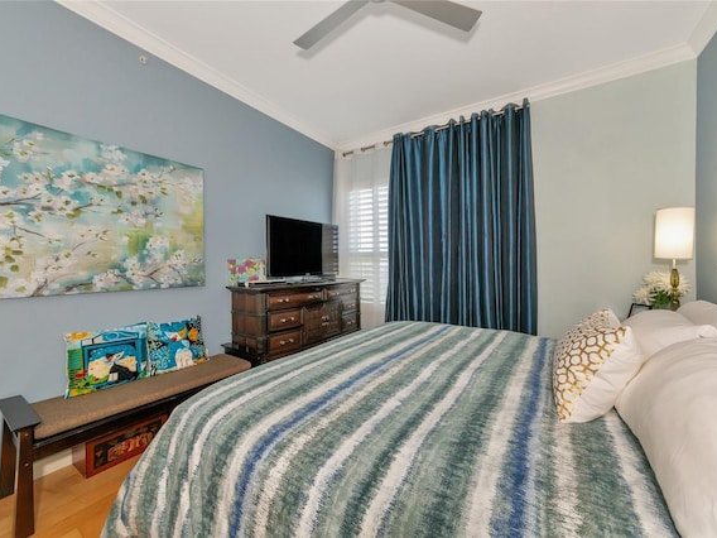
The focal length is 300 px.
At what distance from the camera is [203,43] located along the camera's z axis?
221 cm

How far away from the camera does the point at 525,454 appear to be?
76cm

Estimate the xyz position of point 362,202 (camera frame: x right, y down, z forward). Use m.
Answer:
(0.06, -0.85, 3.84)

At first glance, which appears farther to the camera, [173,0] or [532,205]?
[532,205]

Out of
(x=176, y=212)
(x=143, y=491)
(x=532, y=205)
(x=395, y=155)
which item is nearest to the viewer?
(x=143, y=491)

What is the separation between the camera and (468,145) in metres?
3.10

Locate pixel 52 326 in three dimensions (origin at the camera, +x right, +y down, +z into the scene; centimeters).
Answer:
(-180, 34, 177)

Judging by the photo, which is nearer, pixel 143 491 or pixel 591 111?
pixel 143 491

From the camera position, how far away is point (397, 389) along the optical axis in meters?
1.13

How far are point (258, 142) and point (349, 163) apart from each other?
4.34 feet

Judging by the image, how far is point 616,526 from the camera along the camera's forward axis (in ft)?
1.81

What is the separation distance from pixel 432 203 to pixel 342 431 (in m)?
2.82

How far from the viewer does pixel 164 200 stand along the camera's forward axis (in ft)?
7.34

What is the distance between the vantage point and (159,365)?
2.07m

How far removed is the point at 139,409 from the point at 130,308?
0.73 metres

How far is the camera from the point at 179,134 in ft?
7.71

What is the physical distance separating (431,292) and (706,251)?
205 cm

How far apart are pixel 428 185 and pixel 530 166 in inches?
38.6

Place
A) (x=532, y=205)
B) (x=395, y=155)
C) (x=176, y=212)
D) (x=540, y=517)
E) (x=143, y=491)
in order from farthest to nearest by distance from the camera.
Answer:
(x=395, y=155) > (x=532, y=205) > (x=176, y=212) > (x=143, y=491) > (x=540, y=517)

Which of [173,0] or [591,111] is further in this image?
[591,111]

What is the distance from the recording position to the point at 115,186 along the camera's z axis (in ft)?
6.53

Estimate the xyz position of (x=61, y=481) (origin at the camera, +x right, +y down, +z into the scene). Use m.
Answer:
(-1.68, 1.20, 1.70)

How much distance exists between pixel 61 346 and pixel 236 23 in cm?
234
